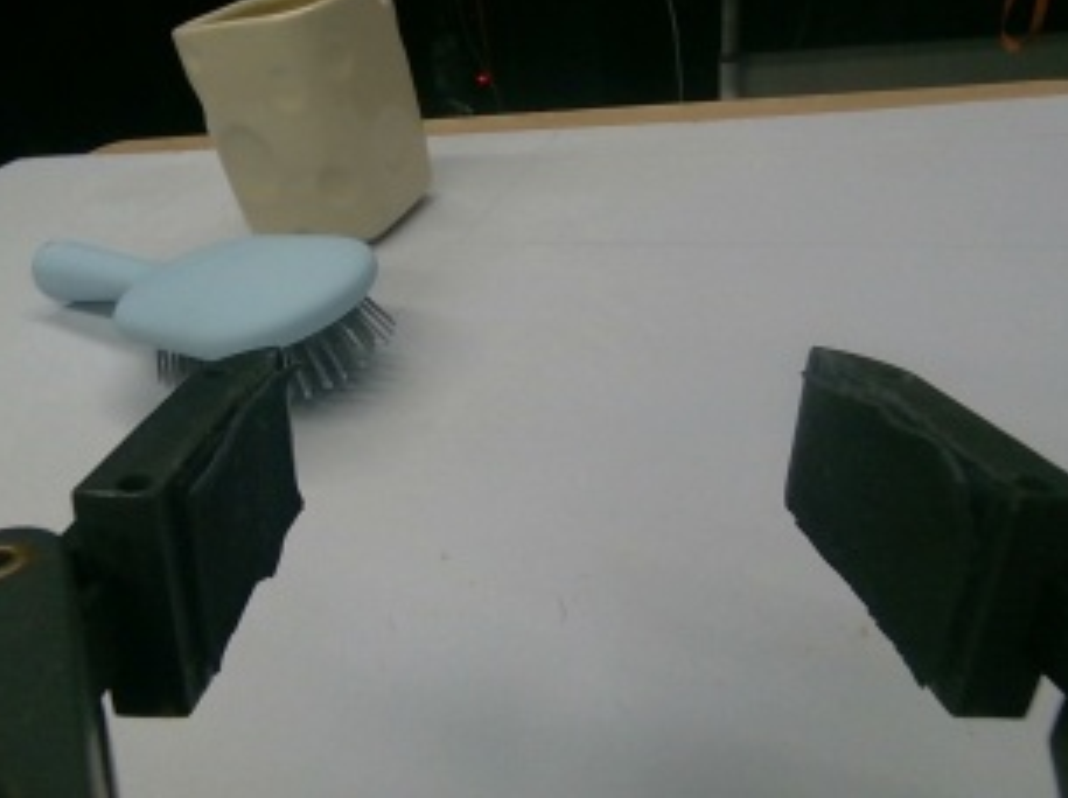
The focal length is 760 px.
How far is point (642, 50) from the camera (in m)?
1.57
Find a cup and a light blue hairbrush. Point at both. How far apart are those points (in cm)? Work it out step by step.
Cup: pixel (288, 54), depth ≈ 30.7 cm
Light blue hairbrush: pixel (264, 292), depth ≈ 24.0 cm
Gap across the image ≈ 10.4 cm
Depth gap = 30.7 - 24.0 = 6.7 cm
Total distance = √(gap across the image² + depth gap²) = √(10.4² + 6.7²) = 12.4 cm
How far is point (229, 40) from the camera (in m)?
0.31
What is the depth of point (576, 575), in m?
0.18
